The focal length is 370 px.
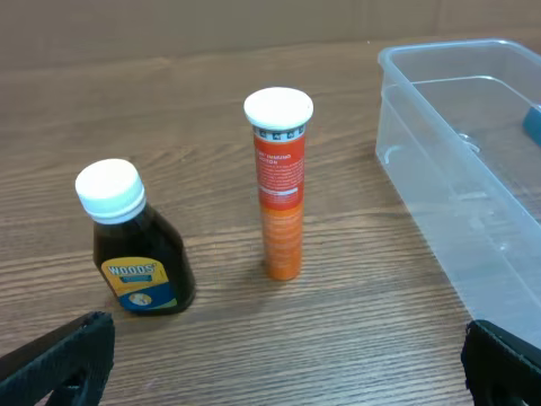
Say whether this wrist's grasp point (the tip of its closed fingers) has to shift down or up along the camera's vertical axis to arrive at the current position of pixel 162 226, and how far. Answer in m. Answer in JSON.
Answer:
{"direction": "up", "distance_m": 0.021}

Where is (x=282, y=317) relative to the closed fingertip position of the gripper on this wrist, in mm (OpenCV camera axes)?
(5, 44, 153)

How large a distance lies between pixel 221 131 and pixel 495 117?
0.927 ft

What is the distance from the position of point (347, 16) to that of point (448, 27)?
0.178 m

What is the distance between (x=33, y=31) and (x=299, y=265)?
1.692ft

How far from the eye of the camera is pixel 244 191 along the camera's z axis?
1.115 feet

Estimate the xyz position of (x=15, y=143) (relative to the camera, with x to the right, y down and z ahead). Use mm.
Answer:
(-276, -64, 407)

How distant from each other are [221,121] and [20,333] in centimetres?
27.5

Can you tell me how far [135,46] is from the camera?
0.551m

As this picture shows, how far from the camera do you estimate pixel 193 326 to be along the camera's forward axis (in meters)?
0.246

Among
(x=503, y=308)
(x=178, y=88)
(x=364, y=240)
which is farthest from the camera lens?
(x=178, y=88)

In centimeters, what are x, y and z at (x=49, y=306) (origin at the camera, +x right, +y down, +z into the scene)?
(-15.5, 7.2, 26.2)

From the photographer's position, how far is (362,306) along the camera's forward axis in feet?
0.821

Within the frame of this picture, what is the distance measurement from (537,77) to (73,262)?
0.411m

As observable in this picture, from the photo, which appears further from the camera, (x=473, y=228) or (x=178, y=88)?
(x=178, y=88)

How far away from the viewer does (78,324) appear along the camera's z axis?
0.278ft

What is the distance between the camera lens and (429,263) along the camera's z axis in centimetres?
27.3

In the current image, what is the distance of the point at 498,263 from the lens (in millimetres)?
207

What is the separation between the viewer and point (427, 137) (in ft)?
0.836

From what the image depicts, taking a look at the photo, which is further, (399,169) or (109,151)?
(109,151)

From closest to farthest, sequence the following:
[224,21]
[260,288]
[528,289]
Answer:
[528,289]
[260,288]
[224,21]

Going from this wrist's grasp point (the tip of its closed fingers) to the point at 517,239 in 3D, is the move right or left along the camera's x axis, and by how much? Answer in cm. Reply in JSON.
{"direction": "right", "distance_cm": 12.7}

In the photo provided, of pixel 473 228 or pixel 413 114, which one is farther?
pixel 413 114

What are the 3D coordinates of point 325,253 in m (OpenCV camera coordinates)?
(0.043, 0.039, 0.284)

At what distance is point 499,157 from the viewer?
0.355m

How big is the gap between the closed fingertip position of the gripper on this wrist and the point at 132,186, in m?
0.122

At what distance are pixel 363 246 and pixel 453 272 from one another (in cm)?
6.8
